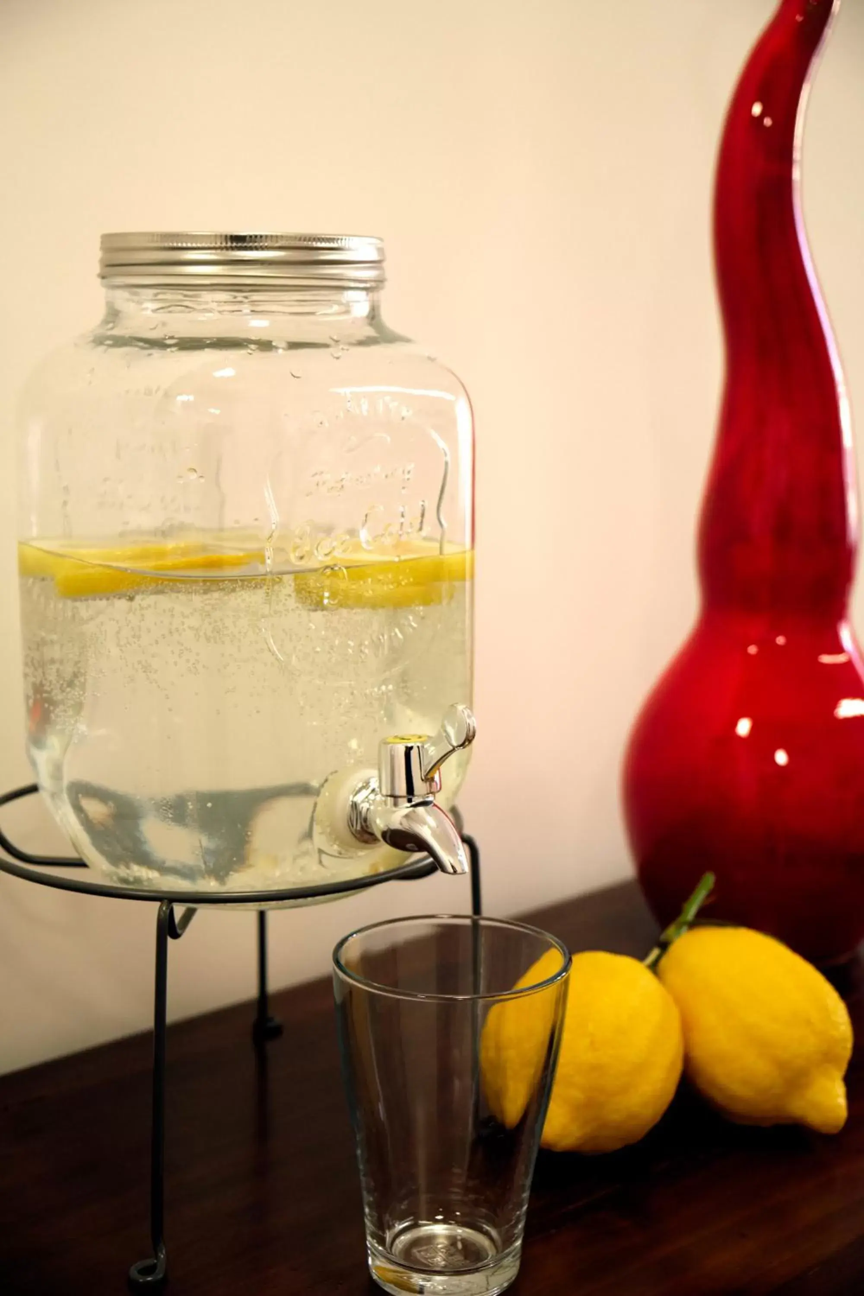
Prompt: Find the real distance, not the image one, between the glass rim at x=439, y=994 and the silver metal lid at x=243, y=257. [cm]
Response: Approximately 29.0 cm

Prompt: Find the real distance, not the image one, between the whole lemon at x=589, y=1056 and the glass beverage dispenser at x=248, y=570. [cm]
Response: Approximately 24.1 cm

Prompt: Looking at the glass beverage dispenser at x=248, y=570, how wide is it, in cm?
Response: Approximately 16.8 cm

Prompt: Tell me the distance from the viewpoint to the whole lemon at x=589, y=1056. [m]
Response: Approximately 0.857 m

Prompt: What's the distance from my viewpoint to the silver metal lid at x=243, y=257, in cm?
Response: Approximately 79.0 cm

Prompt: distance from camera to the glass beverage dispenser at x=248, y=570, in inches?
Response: Approximately 31.4 in

